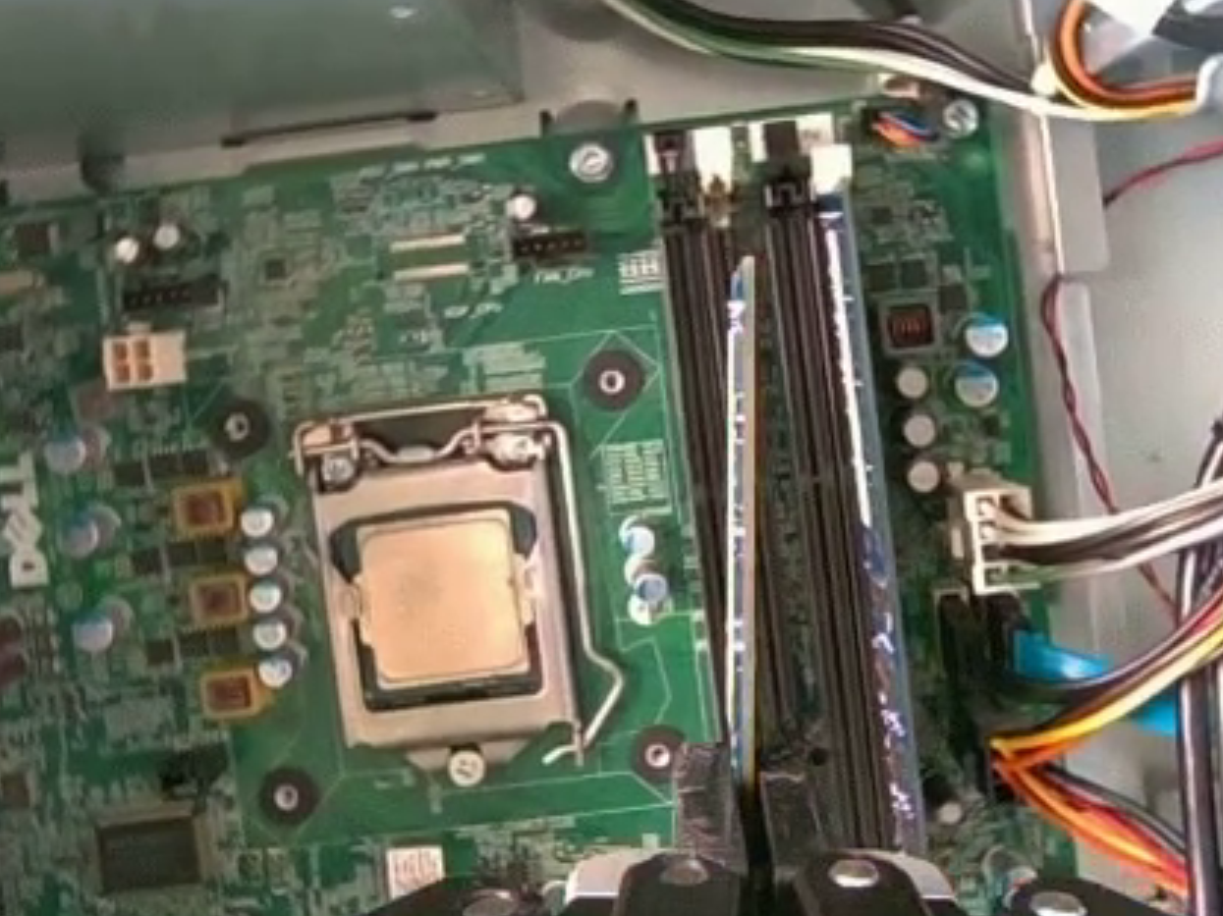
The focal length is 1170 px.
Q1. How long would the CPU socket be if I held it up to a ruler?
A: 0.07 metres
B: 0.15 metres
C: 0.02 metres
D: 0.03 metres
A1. A

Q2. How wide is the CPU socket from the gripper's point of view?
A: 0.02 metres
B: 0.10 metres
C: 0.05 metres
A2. C

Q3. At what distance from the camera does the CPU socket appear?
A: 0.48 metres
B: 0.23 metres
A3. B

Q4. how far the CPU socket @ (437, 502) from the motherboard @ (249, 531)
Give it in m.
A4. 0.04 metres

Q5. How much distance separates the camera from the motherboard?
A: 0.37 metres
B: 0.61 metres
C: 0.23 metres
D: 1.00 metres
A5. C

